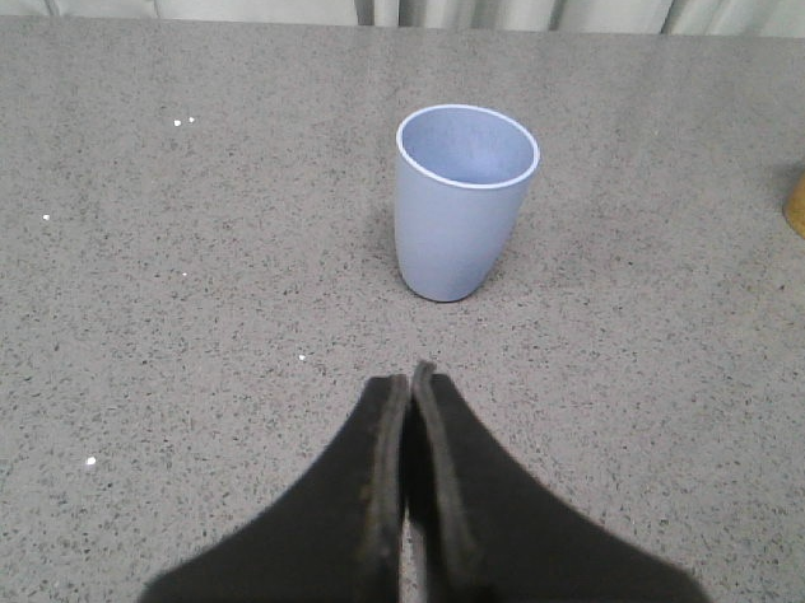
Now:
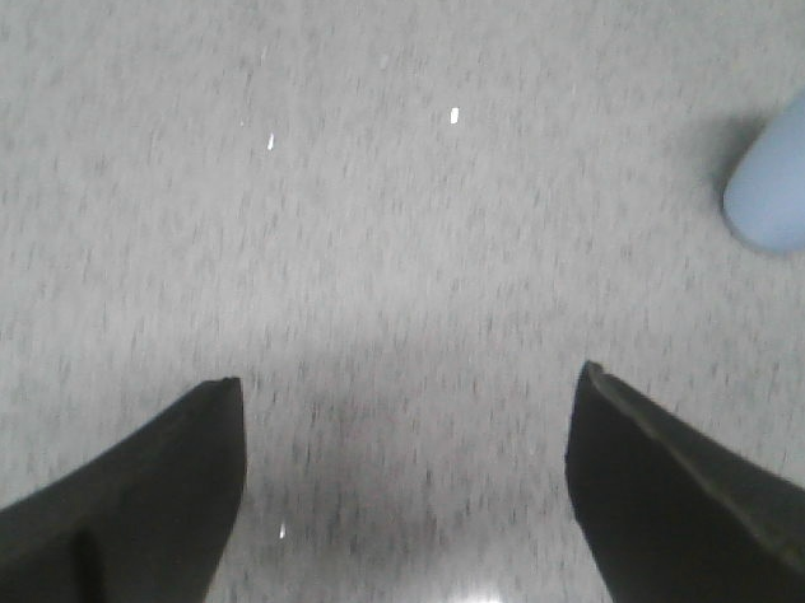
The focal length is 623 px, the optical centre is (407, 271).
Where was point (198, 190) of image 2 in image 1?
[293, 246]
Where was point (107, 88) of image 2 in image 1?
[238, 184]
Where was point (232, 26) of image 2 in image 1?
[327, 155]
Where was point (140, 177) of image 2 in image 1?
[254, 236]
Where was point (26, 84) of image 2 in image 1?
[183, 178]
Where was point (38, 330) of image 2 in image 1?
[171, 320]
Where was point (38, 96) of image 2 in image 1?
[191, 185]
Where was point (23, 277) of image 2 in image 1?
[165, 288]
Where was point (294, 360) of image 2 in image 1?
[354, 357]
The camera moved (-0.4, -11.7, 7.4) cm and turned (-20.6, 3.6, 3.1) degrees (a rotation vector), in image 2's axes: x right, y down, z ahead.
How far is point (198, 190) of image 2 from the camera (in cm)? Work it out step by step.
Same point in image 1: (293, 246)
Lens distortion: small
Corrected for the turn = (293, 246) rotated by (20.6, -3.6, -3.1) degrees = (232, 14)
Shift in y = 14 - 190 = -176 px
Pixels from centre = 14 - 271 = -257 px
Depth = (focal length · move down - pixels from centre · move ahead) / shift = (623 · (-11.7) - (-257) · 7.4) / (-176) = (-7289.1 - (-1901.8)) / (-176) = -5387.3 / (-176) = 30.6 cm
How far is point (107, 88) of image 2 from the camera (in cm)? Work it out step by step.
Same point in image 1: (238, 184)
Lens distortion: small
Corrected for the turn = (238, 184) rotated by (20.6, -3.6, -3.1) degrees = (159, -60)
Shift in y = -60 - 88 = -148 px
Pixels from centre = -60 - 271 = -331 px
Depth = (focal length · move down - pixels from centre · move ahead) / shift = (623 · (-11.7) - (-331) · 7.4) / (-148) = (-7289.1 - (-2449.4)) / (-148) = -4839.7 / (-148) = 32.7 cm
